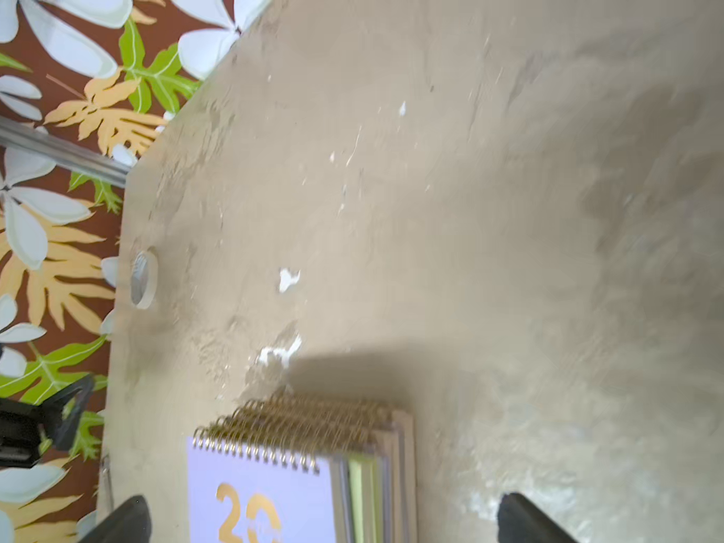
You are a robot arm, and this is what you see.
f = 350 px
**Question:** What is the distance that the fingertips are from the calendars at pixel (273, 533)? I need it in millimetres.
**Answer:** 126 mm

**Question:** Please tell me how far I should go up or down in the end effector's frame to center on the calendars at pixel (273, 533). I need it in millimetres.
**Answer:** down 105 mm

